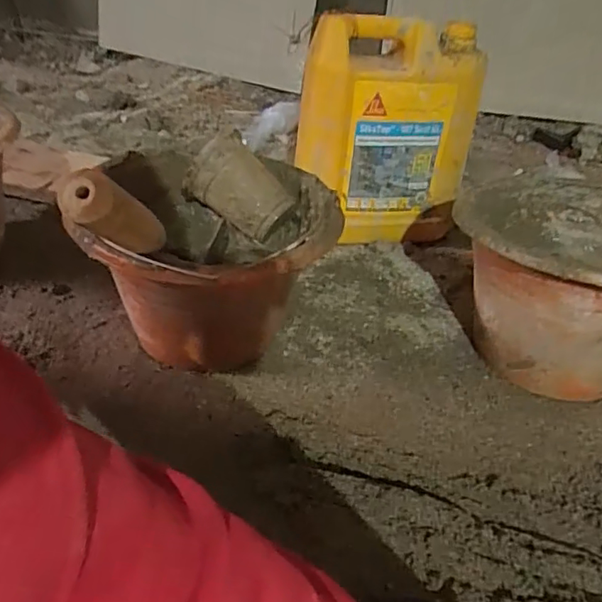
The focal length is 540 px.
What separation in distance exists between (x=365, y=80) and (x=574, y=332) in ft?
1.222

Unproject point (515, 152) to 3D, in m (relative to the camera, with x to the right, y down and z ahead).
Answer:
(0.450, -0.310, 1.130)

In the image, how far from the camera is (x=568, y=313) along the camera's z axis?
1.540 ft

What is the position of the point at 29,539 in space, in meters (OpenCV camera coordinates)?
(-0.071, 0.063, 0.141)

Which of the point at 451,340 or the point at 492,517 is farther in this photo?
the point at 451,340

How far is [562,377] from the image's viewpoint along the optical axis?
520mm

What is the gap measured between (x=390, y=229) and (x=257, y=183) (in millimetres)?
268

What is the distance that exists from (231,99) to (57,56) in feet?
2.283

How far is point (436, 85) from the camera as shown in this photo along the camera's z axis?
635 mm

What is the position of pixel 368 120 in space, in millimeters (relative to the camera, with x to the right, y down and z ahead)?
(82, -220, 656)

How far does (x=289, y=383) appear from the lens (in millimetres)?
561

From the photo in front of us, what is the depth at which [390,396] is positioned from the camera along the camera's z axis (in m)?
0.549

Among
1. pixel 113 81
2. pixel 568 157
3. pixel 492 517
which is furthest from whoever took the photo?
pixel 113 81

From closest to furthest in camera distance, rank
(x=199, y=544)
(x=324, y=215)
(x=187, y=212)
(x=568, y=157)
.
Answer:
1. (x=199, y=544)
2. (x=324, y=215)
3. (x=187, y=212)
4. (x=568, y=157)

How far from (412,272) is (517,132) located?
74.1 centimetres

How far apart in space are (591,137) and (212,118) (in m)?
0.836

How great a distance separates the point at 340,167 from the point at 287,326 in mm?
220

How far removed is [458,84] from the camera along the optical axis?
634mm

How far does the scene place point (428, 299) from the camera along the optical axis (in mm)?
675

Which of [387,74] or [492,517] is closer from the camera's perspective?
[492,517]

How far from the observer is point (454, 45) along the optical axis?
644 millimetres

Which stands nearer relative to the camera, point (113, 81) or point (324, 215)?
point (324, 215)

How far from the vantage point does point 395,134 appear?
0.677m
